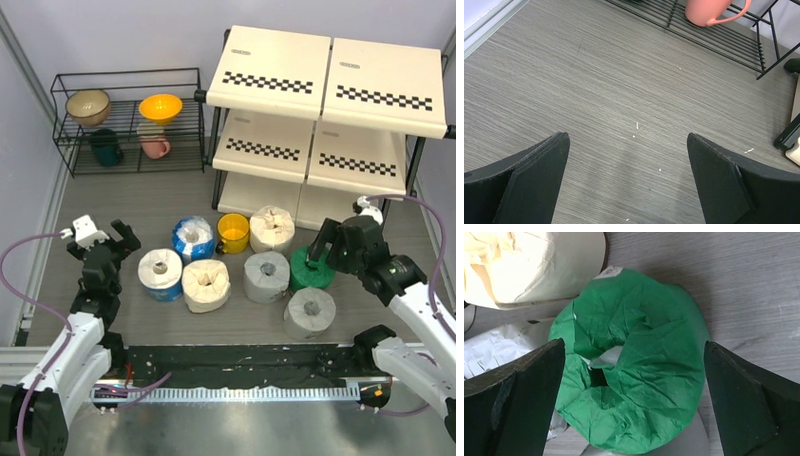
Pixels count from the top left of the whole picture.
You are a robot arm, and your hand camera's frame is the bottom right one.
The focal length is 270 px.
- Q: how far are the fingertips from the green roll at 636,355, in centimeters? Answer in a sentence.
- Distance from the claw tips to the green roll at 636,355 is estimated at 0.7 cm.
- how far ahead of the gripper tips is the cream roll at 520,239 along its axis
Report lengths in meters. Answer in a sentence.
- The approach depth from the fingertips to the cream roll at 520,239 is about 0.077 m.
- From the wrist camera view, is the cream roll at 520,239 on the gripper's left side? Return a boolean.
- true
